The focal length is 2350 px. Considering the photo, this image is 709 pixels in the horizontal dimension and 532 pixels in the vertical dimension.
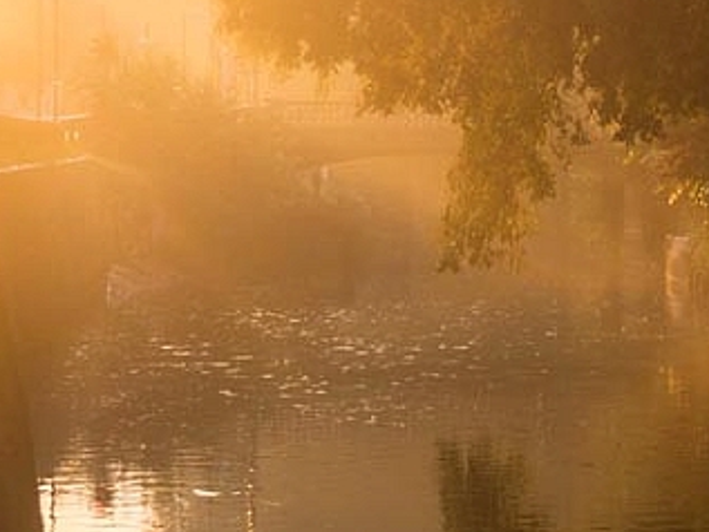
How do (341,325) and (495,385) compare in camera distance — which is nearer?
(495,385)

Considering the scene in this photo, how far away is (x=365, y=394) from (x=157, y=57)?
33.7 metres

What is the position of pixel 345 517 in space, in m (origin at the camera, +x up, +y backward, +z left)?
(-1.93, -18.20, 0.07)

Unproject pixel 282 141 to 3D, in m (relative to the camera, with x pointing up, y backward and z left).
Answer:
(3.13, -59.19, 1.80)

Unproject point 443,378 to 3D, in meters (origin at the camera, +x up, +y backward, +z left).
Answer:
(-1.34, -28.02, -1.06)

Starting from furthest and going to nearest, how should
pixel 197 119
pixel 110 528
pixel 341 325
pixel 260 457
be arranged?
pixel 197 119 → pixel 341 325 → pixel 260 457 → pixel 110 528

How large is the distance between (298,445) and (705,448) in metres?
3.84

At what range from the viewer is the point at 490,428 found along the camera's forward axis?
23.6 meters

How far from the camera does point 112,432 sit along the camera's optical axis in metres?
22.6

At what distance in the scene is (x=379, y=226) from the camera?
66530mm

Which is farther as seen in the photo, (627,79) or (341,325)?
(341,325)

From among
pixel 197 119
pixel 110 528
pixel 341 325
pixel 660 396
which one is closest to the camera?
pixel 110 528

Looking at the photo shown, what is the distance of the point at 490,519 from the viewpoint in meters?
18.0

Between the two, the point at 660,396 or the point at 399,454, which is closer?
the point at 399,454

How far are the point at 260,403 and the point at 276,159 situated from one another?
104ft

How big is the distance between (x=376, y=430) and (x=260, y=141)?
1328 inches

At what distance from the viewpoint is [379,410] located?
2506 cm

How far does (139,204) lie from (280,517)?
35913 millimetres

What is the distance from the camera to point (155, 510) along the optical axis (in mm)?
18203

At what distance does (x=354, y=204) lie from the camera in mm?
70702

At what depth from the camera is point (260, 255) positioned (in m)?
52.2

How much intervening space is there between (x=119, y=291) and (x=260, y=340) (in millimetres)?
10181

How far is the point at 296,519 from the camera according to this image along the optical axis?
702 inches
